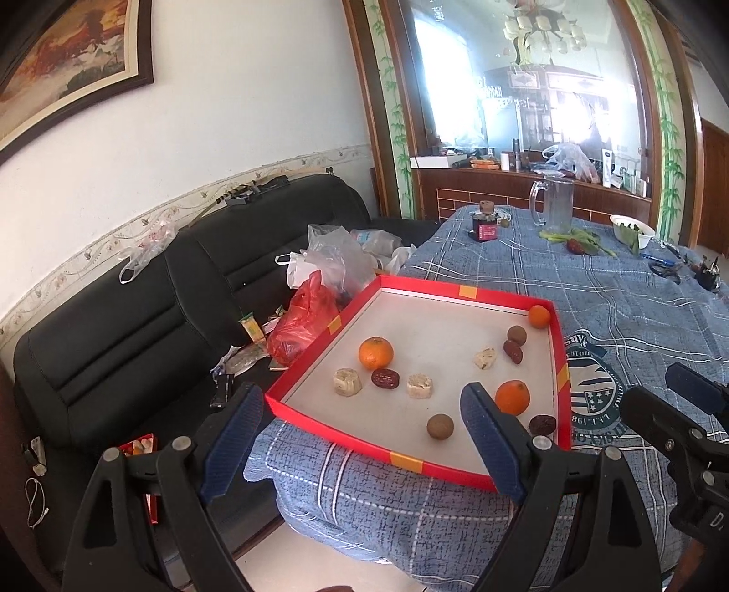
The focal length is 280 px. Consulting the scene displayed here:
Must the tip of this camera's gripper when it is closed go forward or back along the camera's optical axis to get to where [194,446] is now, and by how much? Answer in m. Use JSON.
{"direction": "back", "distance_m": 0.066}

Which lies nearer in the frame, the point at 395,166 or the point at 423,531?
the point at 423,531

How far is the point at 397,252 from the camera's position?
3.582 ft

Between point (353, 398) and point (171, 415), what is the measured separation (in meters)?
0.767

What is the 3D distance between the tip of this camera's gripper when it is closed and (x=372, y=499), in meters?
0.114

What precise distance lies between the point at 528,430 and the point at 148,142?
1.386 m

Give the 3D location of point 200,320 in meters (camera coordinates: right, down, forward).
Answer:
(-0.546, 0.041, 0.844)

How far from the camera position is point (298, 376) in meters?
0.271

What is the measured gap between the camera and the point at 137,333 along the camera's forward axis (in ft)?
2.312

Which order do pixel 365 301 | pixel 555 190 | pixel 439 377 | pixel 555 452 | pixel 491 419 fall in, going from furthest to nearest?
pixel 555 190, pixel 365 301, pixel 439 377, pixel 491 419, pixel 555 452

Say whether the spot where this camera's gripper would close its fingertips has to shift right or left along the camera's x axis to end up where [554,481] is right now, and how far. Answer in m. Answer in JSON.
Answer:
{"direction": "right", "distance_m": 0.050}

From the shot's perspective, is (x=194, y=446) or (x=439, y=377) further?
(x=439, y=377)

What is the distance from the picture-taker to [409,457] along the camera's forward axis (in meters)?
0.170

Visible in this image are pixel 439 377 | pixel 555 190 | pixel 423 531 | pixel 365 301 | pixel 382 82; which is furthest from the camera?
pixel 382 82

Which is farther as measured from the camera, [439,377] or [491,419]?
[439,377]

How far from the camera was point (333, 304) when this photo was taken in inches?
31.27

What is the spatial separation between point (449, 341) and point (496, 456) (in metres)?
0.242

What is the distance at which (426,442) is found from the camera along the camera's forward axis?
0.673ft

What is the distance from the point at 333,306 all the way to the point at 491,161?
959 mm

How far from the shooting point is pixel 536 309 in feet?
0.999

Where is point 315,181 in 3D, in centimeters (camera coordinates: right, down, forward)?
(-22.0, -60.7, 124.1)

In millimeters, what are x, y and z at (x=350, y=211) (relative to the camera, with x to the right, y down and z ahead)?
(-56, -486, 1352)

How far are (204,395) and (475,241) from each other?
2.827 ft

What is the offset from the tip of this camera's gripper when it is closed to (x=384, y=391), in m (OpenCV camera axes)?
(0.021, 0.043, 0.126)

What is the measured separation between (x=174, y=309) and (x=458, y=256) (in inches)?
34.23

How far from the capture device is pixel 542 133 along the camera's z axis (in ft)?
3.028

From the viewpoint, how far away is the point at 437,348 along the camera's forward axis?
0.302m
